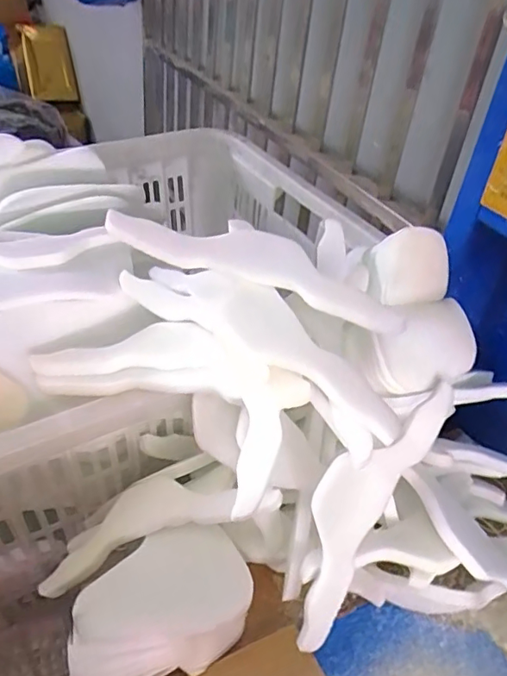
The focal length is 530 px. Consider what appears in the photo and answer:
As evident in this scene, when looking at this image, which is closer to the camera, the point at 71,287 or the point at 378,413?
the point at 378,413

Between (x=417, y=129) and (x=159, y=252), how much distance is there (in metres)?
0.47

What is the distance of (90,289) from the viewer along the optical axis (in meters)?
0.52

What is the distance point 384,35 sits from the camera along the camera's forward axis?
735 mm

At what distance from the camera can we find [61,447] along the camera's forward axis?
0.45 m

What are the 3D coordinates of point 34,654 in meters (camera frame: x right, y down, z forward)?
(-0.337, 0.486, 0.821)

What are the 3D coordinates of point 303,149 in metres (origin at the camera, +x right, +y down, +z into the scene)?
(0.088, -0.334, 0.947)

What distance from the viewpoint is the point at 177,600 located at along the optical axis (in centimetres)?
43.1

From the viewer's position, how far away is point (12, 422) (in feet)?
1.49

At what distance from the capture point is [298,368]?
1.312 feet

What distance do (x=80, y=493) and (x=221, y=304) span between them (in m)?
0.26

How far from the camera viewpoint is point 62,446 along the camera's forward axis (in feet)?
1.47

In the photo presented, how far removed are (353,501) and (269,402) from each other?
0.10 m

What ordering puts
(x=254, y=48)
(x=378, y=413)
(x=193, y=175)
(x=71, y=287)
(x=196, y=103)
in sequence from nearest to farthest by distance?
(x=378, y=413)
(x=71, y=287)
(x=193, y=175)
(x=254, y=48)
(x=196, y=103)

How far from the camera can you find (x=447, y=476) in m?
0.56

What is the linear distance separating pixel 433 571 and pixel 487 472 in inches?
6.14

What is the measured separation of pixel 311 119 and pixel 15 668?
39.72 inches

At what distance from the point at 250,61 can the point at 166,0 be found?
0.24 metres

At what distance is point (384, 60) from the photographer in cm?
75.9

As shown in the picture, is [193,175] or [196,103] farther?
[196,103]

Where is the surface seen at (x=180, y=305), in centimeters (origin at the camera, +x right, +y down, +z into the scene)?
(-7.0, -3.1, 51.4)

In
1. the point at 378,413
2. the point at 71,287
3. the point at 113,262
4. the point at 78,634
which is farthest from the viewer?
the point at 113,262
